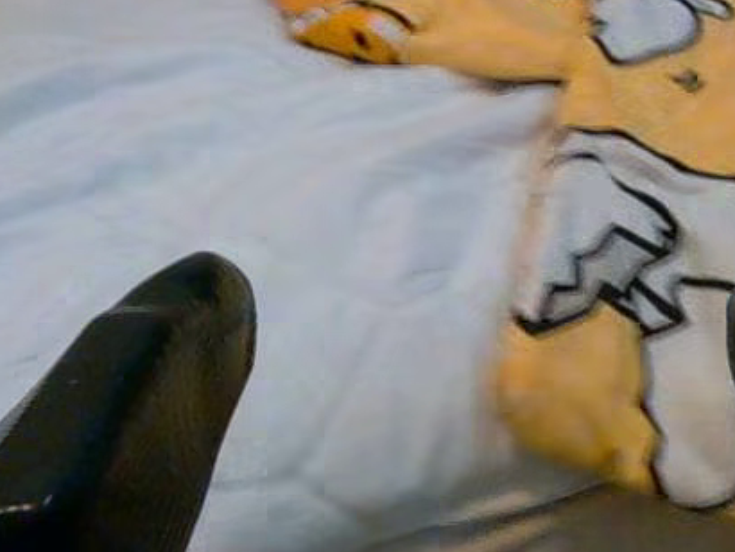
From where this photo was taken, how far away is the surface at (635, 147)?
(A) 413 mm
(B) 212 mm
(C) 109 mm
A
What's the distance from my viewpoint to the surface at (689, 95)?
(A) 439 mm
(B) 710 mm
A
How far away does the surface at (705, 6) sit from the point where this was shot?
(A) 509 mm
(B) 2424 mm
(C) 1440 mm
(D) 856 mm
A
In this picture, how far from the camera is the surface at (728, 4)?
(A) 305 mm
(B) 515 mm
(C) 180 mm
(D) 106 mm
B
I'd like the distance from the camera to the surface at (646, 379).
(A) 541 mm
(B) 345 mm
B
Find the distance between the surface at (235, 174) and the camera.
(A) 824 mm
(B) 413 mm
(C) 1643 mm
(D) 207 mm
B
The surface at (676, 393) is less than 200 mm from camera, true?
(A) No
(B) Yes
A
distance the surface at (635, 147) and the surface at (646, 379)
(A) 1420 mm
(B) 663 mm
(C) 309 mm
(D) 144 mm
D
